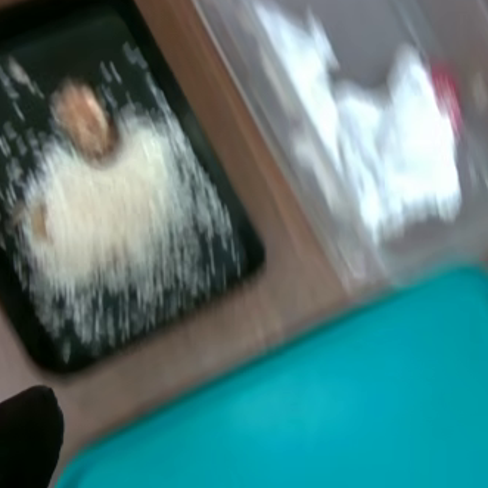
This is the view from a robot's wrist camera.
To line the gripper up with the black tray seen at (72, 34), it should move 7.2 inches to the left and 2.2 inches up.
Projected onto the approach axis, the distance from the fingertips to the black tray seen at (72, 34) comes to 14.1 inches.
